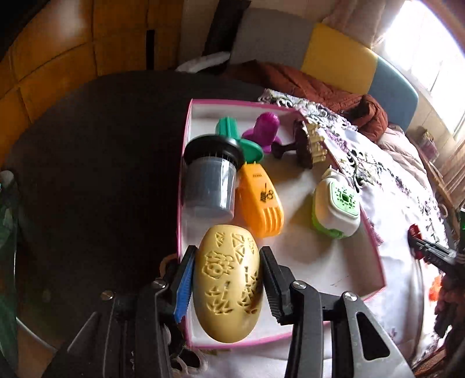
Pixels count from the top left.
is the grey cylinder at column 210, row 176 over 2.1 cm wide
Yes
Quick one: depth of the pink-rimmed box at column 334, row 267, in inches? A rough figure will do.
Estimated at 6 in.
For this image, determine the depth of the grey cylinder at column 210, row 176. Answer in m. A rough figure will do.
That's 0.14 m.
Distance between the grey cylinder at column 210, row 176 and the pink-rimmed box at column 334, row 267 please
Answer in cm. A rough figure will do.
Close to 15 cm.
